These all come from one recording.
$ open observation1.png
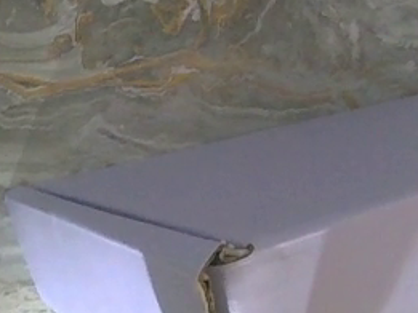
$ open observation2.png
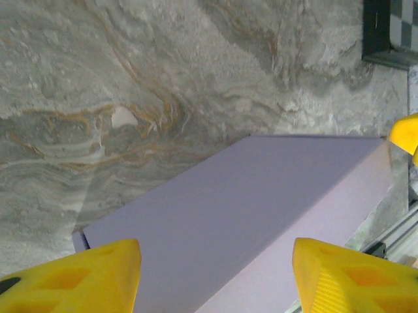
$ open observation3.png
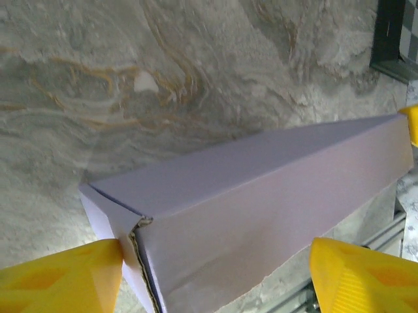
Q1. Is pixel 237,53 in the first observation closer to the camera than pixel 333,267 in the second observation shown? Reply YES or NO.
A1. NO

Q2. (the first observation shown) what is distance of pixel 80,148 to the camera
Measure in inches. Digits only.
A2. 8.7

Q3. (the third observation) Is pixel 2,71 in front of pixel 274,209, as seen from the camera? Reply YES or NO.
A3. NO

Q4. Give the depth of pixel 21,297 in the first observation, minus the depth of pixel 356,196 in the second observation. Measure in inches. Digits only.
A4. 2.0

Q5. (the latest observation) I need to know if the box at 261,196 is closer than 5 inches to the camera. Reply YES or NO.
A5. YES

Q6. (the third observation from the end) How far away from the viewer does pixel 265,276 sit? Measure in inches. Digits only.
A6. 3.8

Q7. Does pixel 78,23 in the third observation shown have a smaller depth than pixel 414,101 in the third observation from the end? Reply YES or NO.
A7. YES

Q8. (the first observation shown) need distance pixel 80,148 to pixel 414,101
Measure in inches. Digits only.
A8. 5.6

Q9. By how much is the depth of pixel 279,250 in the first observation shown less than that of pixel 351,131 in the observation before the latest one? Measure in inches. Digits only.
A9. 12.6

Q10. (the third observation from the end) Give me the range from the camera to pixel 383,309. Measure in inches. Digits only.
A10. 4.4

